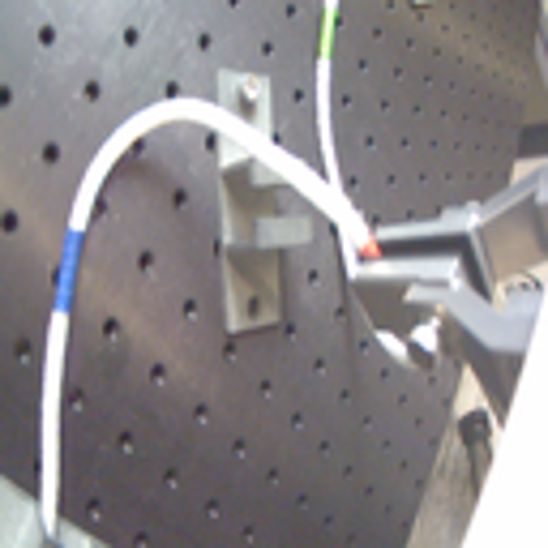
Figure out the depth difference between the spot at pixel column 344, row 263 and the closer spot at pixel column 40, row 250
Round it.
About 4in.
does the spot at pixel column 271, row 417 sit closer to the lens than the spot at pixel column 164, row 378 does
No.
between the spot at pixel column 344, row 32 and the spot at pixel column 36, row 383 which is further from camera
The spot at pixel column 344, row 32.
How far off is the spot at pixel column 400, row 53 from whoever took this picture? Round it.
About 11in.
Using depth, how far is the spot at pixel column 40, row 250 from the spot at pixel column 344, row 263? Round it.
About 6in.
